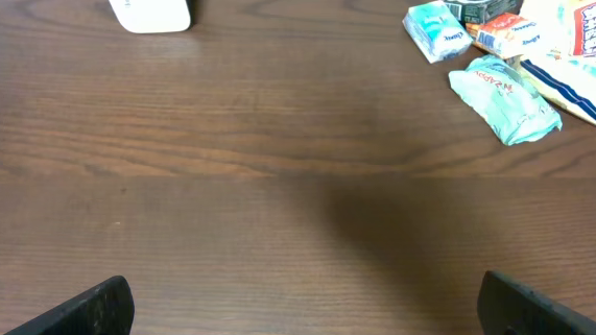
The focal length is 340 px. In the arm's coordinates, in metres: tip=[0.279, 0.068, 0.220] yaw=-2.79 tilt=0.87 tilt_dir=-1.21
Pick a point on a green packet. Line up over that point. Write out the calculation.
Green packet: at (490, 86)
Going straight down, the gripper lands at: (303, 334)
Error right in the picture ≈ 0.200 m
Error up in the picture ≈ 0.245 m
Picture right, in the arm's axes = (cos(yaw), sin(yaw)) = (cos(-2.79), sin(-2.79)) = (-0.939, -0.344)
Picture up, in the arm's axes = (-sin(yaw), cos(yaw)) = (0.344, -0.939)
Move = error right · picture right + error up · picture up = 0.200 · (-0.939, -0.344) + 0.245 · (0.344, -0.939) = (-0.104, -0.299) m
New position = tip + move = (0.279, 0.068) + (-0.104, -0.299) = (0.175, -0.231) m
Distance to move = √((-0.104)² + (-0.299)²) = 0.317 m
Lined up before moving (within 0.02 m)? 0.317 ≥ 0.02, so no
